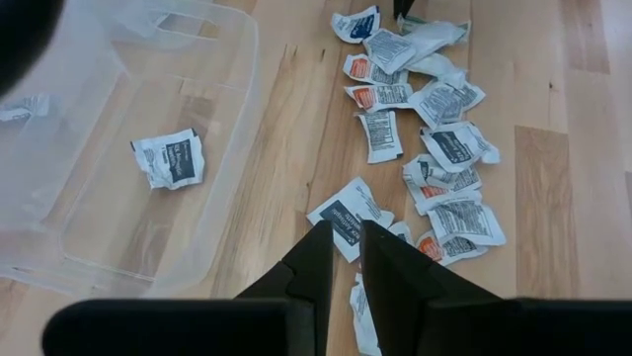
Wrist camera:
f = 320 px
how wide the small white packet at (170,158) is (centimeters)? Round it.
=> Maybe 5 cm.
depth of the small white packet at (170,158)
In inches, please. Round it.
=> Estimated at 10 in.
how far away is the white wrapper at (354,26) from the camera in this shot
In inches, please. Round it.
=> That's 12 in.
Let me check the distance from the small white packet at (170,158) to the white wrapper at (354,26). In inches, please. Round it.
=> Looks like 8 in.
